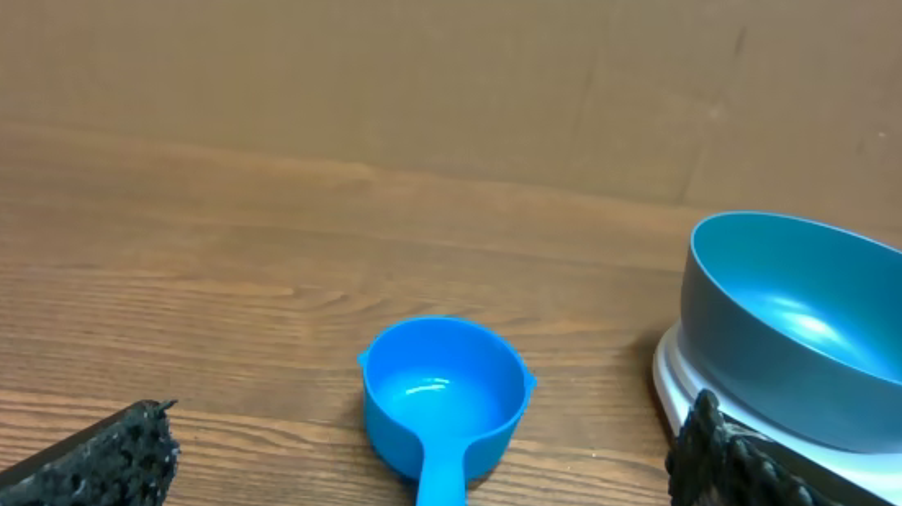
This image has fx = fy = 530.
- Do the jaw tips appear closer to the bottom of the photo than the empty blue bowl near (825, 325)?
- Yes.
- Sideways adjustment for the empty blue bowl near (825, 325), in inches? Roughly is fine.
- For the empty blue bowl near (825, 325): 10 in to the right.
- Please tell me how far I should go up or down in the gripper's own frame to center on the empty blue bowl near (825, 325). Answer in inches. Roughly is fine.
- In the tool frame, the vertical correction needed to align with the empty blue bowl near (825, 325) is 5 in down.
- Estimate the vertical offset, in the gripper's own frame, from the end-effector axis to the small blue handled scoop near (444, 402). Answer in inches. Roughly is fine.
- The gripper's vertical error to the small blue handled scoop near (444, 402), expressed in its own frame, is 6 in down.
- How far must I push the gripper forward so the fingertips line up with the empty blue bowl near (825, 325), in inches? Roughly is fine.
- Roughly 9 in.
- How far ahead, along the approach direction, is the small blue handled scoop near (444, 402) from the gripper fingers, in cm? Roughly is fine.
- Still 17 cm.
